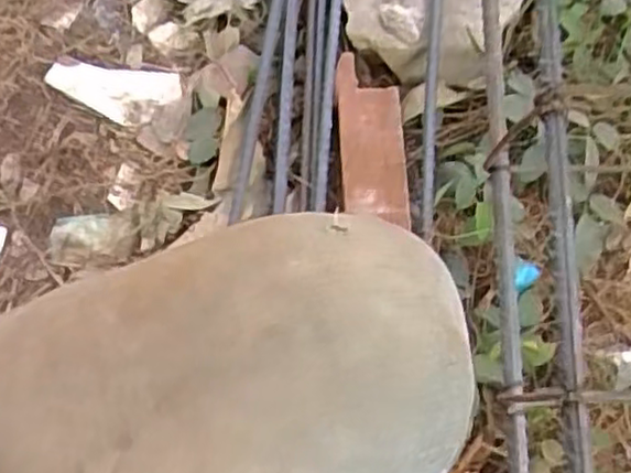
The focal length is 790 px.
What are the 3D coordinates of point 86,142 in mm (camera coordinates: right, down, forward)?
(-200, -81, 689)

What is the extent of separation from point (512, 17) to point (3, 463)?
0.59 metres

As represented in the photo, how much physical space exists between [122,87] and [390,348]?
0.54 metres

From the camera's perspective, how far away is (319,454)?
0.24 metres

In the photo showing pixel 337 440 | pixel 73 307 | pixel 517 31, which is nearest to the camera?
pixel 337 440

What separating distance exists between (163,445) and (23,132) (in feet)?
1.67

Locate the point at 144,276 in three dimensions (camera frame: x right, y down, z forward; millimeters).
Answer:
(-58, 14, 270)

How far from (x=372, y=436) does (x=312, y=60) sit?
541 millimetres

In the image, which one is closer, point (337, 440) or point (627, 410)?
point (337, 440)

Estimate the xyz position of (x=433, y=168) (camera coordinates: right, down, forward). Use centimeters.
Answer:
(10.0, -5.8, 67.1)

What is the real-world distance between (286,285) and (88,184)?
0.48 m

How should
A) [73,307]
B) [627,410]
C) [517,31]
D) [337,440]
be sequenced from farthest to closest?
[517,31] → [627,410] → [73,307] → [337,440]

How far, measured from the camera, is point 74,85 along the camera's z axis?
27.70 inches

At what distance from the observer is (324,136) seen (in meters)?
0.70

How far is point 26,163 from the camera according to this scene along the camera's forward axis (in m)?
0.68

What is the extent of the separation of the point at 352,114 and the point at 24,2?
322 mm

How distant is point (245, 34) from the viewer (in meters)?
0.72

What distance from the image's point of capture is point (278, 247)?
0.825 ft

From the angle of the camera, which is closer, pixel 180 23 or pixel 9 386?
pixel 9 386

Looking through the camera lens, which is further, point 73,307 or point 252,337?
point 73,307

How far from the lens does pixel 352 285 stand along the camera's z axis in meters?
0.25

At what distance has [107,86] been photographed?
70.9cm

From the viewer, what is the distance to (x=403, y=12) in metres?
0.70
